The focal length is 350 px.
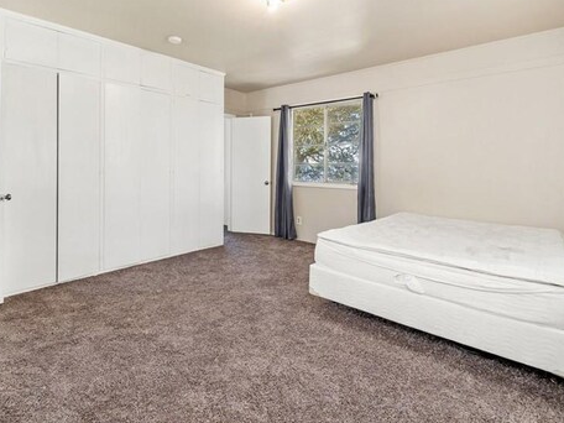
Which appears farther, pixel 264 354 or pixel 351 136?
pixel 351 136

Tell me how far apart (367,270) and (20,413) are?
213cm

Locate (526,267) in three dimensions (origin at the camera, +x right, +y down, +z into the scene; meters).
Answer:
(1.39, 0.32, 2.13)

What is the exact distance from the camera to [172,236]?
14.3ft

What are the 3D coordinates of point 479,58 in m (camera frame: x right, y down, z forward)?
(2.08, -1.63, 3.81)

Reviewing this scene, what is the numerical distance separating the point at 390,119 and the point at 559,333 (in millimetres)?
3165

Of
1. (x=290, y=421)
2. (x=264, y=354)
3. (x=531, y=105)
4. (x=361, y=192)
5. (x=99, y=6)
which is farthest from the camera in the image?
(x=361, y=192)

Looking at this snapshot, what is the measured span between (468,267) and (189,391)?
174 centimetres

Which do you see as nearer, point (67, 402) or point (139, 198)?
point (67, 402)

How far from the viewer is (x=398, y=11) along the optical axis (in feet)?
9.73

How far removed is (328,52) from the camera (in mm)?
4011

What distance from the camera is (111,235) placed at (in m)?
3.71

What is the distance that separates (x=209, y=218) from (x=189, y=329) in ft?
8.17

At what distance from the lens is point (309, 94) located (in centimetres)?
529

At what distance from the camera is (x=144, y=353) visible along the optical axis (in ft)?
7.08

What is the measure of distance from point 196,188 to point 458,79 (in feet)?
11.0

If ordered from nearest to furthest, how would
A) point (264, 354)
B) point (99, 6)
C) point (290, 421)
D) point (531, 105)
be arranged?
point (290, 421)
point (264, 354)
point (99, 6)
point (531, 105)

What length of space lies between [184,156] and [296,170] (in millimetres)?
1893

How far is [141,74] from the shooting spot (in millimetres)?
3834

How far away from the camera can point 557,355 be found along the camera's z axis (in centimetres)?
193

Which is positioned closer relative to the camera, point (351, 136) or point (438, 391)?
point (438, 391)

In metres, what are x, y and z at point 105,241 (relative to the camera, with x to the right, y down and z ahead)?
(-1.88, 0.32, 3.66)

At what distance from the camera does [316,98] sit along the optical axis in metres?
5.22
